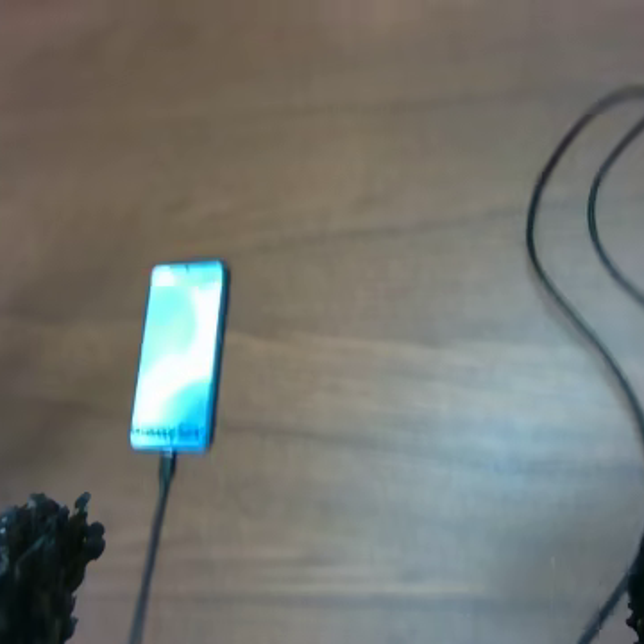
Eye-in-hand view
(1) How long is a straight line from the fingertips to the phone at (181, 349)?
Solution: ~16.6 in
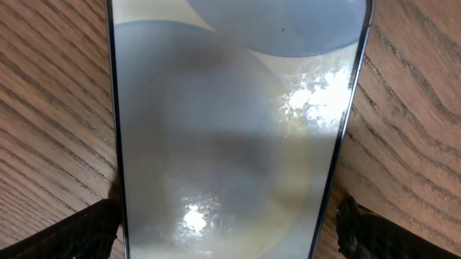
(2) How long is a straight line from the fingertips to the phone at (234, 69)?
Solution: ~2.2 in
